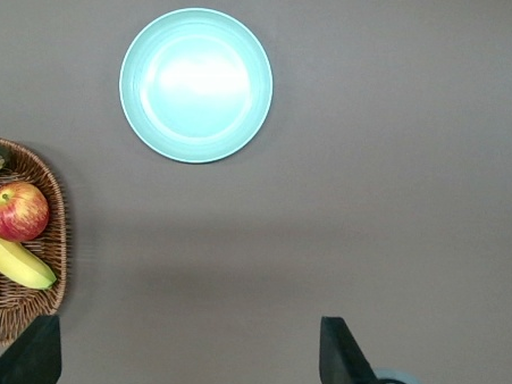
How wide does the mint-green plate measure?
[a] 4.5 inches
[b] 7.8 inches
=> b
